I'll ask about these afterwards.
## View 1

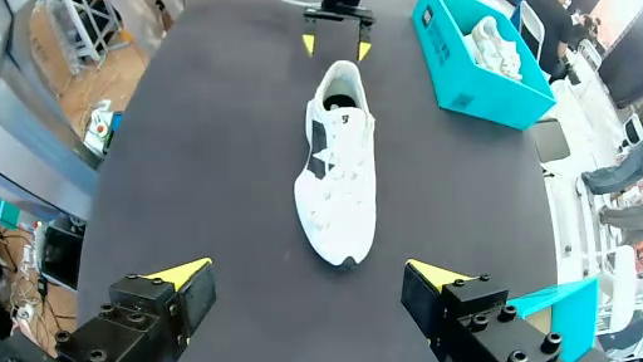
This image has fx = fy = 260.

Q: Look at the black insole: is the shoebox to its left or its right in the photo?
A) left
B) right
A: B
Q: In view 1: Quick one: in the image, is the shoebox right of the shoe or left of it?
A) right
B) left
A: A
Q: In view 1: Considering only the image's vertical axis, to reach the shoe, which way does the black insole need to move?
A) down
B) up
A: A
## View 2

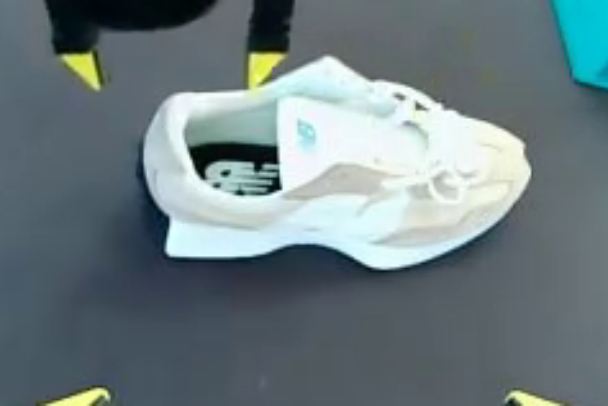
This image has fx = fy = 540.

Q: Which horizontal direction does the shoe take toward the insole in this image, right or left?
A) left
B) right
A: A
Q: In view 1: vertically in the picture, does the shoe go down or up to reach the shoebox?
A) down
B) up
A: B
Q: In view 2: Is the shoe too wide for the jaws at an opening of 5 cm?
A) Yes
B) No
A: A
